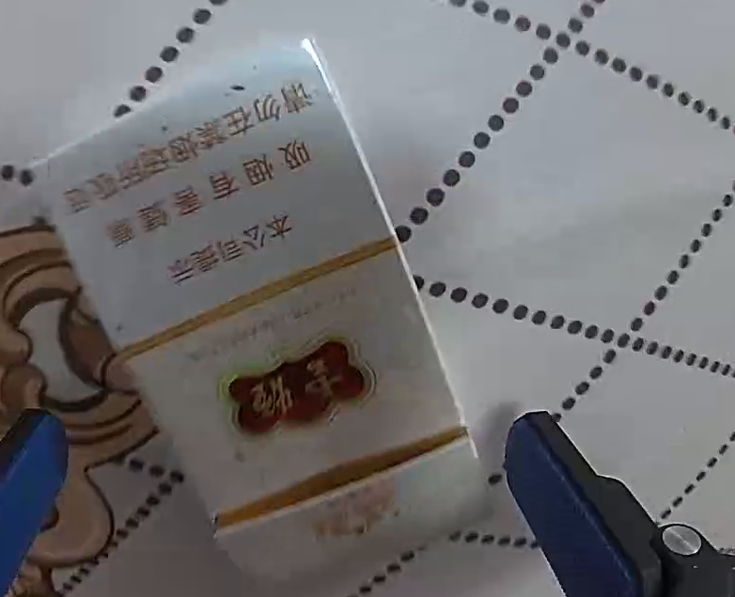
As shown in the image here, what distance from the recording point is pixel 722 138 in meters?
0.120

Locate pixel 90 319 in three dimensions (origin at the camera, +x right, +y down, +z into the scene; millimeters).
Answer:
(-58, 5, 113)

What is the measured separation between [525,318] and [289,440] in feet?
0.185

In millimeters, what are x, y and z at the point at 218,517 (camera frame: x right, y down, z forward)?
(-31, 48, 117)

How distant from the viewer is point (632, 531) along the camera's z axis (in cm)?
7.7

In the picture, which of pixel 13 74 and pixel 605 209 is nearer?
pixel 13 74

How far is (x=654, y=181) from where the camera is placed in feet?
0.393

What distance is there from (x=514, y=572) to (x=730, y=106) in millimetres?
132

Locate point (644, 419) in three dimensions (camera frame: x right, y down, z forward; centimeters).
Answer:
(7.2, 3.2, 13.5)

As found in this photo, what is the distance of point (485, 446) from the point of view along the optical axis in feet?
0.426

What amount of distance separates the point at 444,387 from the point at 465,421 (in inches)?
0.59

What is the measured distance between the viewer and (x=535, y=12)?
0.352 ft

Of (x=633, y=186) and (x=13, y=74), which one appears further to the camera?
(x=633, y=186)

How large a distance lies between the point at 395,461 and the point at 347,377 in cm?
2.3

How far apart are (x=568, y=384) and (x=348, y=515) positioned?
5.8cm

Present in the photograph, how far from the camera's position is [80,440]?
119 mm

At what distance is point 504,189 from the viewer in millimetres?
116

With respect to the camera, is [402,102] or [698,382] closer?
[402,102]

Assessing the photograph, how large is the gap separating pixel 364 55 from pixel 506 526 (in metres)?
0.115

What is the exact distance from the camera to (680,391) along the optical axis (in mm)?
135

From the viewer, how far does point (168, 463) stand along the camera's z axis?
0.123 m
